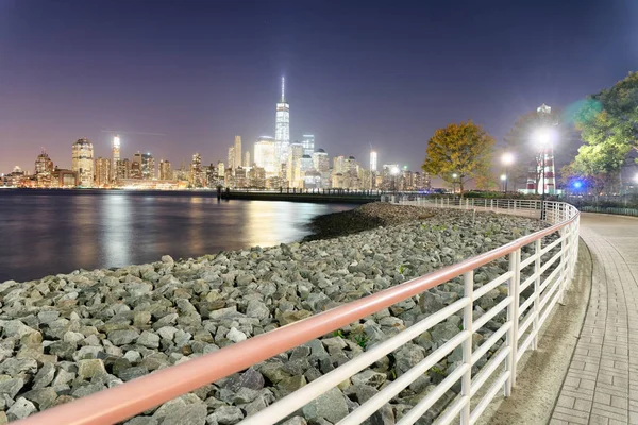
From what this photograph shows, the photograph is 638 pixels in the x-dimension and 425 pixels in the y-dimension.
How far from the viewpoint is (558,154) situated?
236 ft

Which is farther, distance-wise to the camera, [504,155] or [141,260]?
[504,155]

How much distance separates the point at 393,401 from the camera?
4.62 metres

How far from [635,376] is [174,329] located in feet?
17.7

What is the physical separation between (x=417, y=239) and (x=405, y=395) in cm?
1383

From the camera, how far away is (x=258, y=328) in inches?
272

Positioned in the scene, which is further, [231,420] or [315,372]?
[315,372]

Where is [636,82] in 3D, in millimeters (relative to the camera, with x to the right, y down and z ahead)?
(23081, -9472, 34312)

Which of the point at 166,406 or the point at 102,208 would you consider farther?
the point at 102,208

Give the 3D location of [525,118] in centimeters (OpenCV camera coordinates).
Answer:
(2546, -1159, 5809)

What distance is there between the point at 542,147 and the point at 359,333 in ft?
83.2

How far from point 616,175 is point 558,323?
56103mm

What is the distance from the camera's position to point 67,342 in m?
6.12

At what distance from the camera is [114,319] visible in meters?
7.30

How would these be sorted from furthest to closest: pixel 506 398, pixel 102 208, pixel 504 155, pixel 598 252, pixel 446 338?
pixel 102 208
pixel 504 155
pixel 598 252
pixel 446 338
pixel 506 398

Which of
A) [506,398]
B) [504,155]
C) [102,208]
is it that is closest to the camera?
[506,398]

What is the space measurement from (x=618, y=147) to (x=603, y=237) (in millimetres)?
20537

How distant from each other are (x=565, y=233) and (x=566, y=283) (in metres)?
0.88

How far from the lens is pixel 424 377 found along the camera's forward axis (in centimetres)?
501

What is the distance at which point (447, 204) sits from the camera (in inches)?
1898

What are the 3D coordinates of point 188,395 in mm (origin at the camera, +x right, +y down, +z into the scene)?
(-1226, 1726, 4441)

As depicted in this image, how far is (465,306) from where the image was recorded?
3.09 meters

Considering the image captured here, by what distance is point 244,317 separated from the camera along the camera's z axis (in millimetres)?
7219
